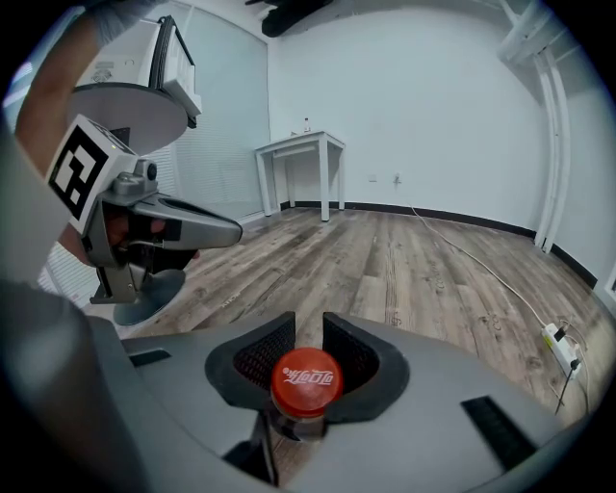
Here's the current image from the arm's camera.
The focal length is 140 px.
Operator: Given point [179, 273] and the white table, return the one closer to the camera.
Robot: point [179, 273]
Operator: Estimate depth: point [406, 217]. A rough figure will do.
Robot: 123 cm
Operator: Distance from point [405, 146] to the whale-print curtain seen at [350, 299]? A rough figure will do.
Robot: I don't see any whale-print curtain in this image.
